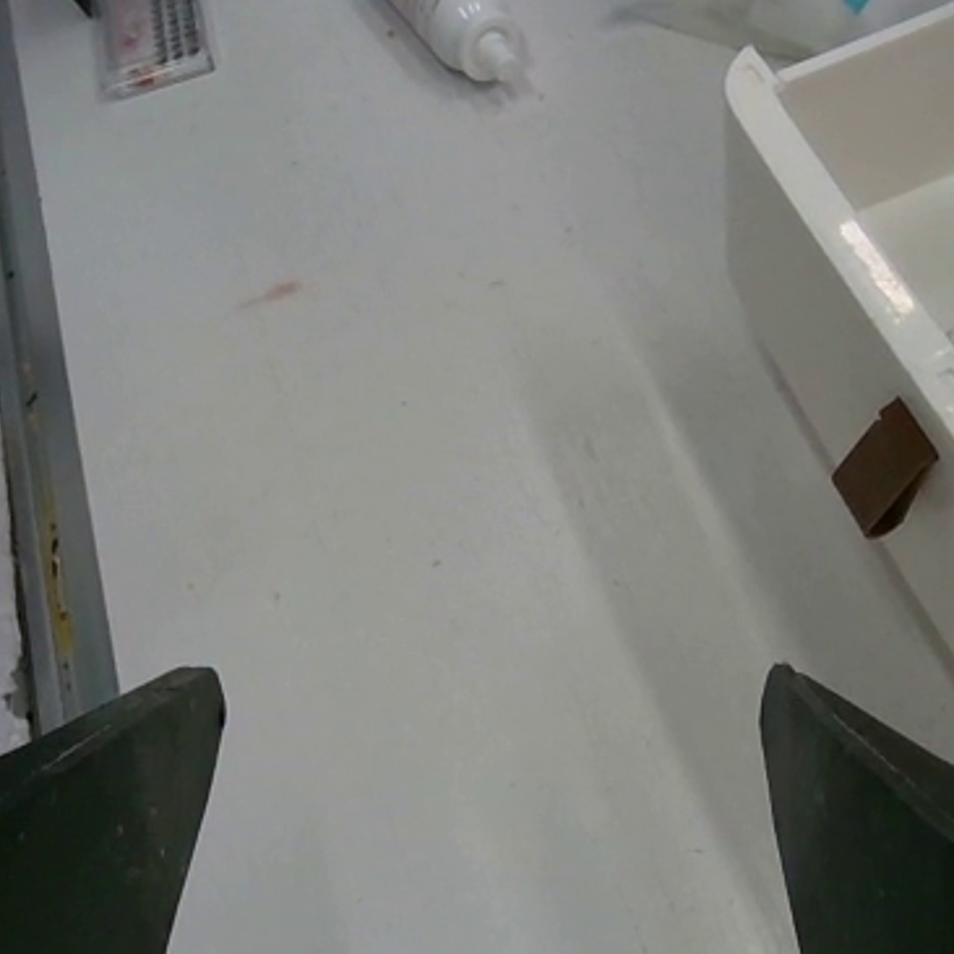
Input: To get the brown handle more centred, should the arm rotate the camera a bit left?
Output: no
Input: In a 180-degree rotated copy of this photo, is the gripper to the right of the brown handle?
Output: yes
